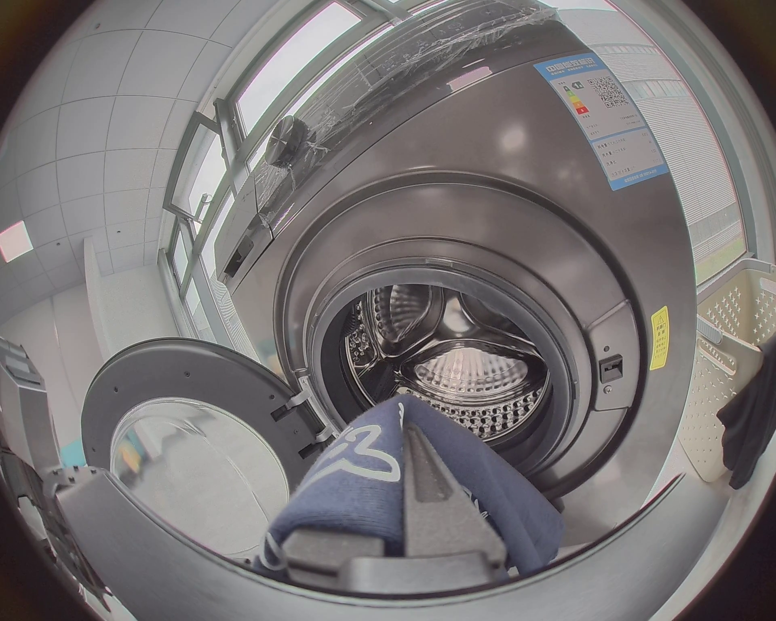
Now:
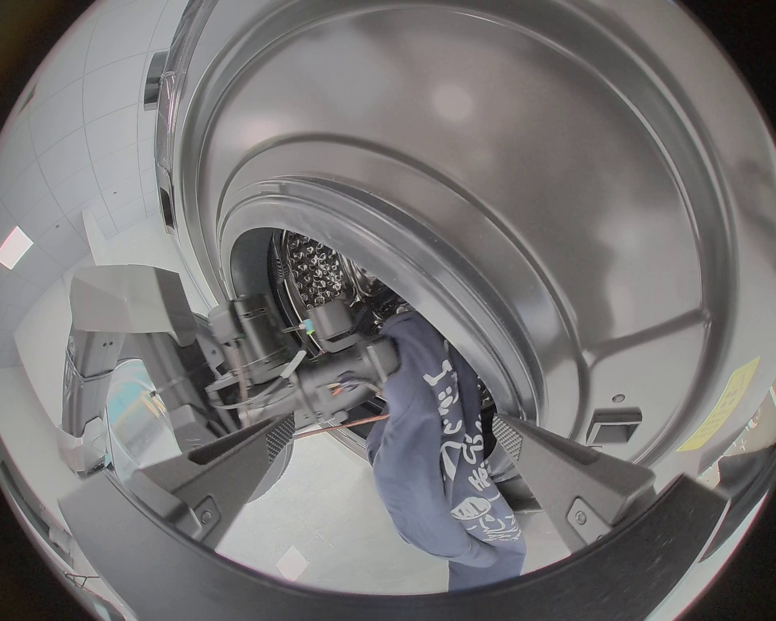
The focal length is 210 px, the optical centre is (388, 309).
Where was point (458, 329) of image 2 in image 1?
[536, 319]
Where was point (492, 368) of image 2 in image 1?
[548, 337]
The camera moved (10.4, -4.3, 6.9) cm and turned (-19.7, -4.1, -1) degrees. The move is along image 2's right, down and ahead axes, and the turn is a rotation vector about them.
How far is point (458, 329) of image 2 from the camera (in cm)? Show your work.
Same point in image 1: (536, 319)
Lens distortion: too large to triangulate
Depth by eye ≈ 6.0 cm
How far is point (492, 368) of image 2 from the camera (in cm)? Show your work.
Same point in image 1: (548, 337)
Lens distortion: too large to triangulate
Depth by eye ≈ 6.4 cm
